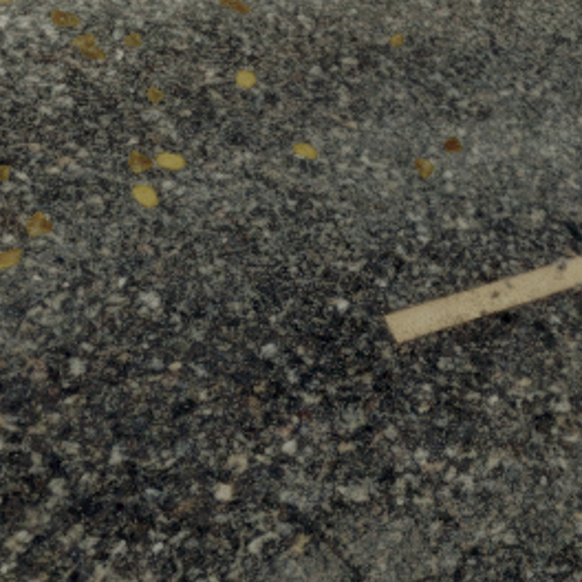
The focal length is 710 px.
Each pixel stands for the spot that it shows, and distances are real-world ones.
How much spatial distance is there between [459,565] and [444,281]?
1.61 m

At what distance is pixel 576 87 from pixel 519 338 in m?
2.41

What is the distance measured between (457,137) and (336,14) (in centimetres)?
128

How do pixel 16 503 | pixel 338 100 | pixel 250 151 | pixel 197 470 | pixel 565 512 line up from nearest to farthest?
pixel 16 503
pixel 197 470
pixel 565 512
pixel 250 151
pixel 338 100

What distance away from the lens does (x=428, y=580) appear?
10.0 feet

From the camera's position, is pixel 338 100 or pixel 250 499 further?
pixel 338 100

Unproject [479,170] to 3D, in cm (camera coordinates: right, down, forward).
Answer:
(123, -75, 457)

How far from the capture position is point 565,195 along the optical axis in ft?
15.1

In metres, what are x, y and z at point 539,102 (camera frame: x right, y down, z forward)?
(1.79, -1.32, 5.09)

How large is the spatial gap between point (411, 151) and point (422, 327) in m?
1.30

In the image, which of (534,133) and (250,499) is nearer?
(250,499)

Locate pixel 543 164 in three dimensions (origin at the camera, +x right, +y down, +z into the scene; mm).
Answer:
(1712, -835, 4736)

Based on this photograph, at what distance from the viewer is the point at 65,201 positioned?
12.5 feet

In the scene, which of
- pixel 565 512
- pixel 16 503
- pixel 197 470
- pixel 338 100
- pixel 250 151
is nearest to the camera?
pixel 16 503

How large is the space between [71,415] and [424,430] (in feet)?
5.46

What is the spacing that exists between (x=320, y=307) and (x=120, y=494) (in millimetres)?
1389

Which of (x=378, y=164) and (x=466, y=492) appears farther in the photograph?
(x=378, y=164)

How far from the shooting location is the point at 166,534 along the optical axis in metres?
2.96

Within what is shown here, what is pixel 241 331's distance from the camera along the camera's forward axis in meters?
3.57

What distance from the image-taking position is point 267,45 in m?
4.84

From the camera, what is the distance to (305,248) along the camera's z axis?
12.9 ft

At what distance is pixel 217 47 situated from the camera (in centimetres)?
472

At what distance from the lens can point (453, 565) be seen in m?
3.11
